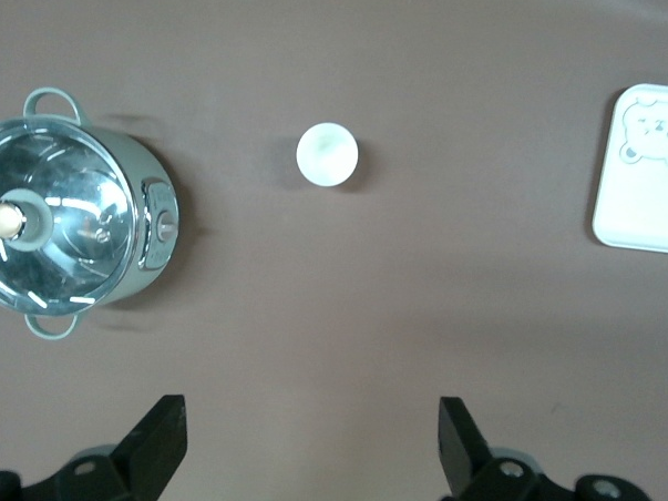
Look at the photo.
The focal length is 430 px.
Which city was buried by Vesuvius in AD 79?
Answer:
Pompeii
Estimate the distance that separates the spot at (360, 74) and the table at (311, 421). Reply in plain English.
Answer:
distance from the spot at (360, 74) to the table at (311, 421) is roughly 52.3 cm
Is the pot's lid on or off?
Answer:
The lid is on the pot.
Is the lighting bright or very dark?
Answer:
Fairly bright, with soft shadows
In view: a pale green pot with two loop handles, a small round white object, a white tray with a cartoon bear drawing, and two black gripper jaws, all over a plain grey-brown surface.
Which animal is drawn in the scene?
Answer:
Bear
